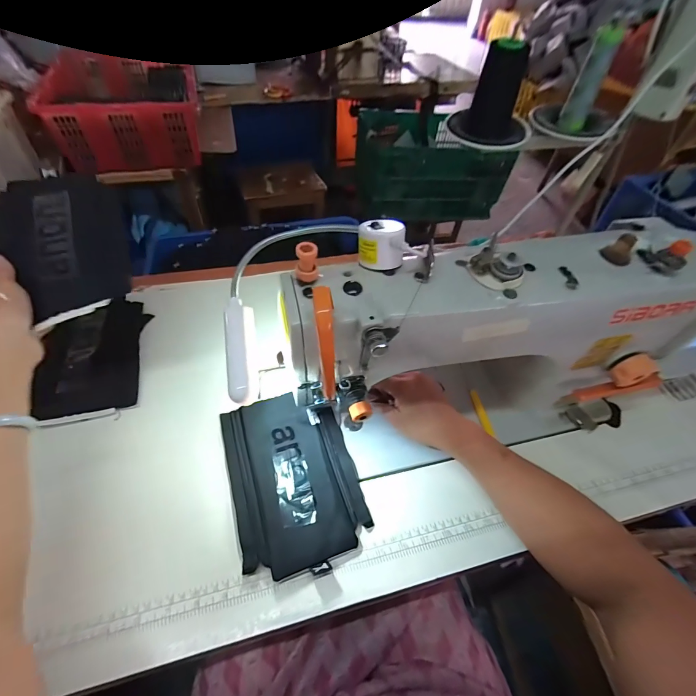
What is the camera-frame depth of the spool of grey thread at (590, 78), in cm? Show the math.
Edges: (616, 21), (566, 134)
Real size parallel to the image plane ≈ 17.2 cm
Apparent size = √((616 - 566)² + (134 - 21)²) = 124 px
Focal length ≈ 350 px
Distance from the camera = focal length · real size / apparent size = 350 · 17.2 / 124 = 48.5 cm
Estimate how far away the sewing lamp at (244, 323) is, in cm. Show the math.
Edges: (226, 375), (403, 226)
Real size parallel to the image plane ≈ 20.2 cm
Apparent size = √((403 - 226)² + (375 - 226)²) = 231 px
Distance from the camera = focal length · real size / apparent size = 350 · 20.2 / 231 = 30.6 cm
